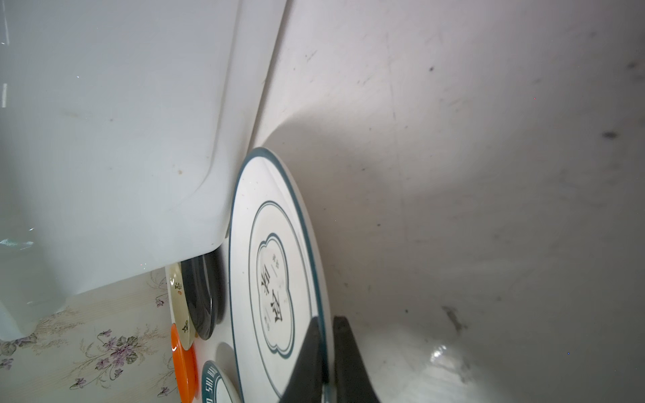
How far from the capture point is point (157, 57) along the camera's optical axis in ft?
0.342

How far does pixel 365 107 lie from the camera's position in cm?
10.3

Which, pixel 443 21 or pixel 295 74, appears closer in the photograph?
pixel 443 21

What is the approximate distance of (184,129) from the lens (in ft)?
0.432

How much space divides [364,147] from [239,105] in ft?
0.299

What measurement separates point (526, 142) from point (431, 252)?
0.147 feet

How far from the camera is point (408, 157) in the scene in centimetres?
9.1

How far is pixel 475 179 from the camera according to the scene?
0.247ft

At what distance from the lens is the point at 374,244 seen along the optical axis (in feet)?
0.349

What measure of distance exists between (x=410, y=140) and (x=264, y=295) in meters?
0.141

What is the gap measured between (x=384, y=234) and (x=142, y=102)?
131mm

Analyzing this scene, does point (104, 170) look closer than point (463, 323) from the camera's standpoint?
No

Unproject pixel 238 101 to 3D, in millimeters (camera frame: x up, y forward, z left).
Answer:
(59, 144, 56)

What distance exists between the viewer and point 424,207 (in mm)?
88

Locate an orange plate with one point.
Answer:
(183, 366)

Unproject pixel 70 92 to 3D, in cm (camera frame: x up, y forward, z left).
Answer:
(4.1, 9.3, 10.5)

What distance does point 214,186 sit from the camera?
17.4 cm

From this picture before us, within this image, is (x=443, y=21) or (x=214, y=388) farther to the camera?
(x=214, y=388)
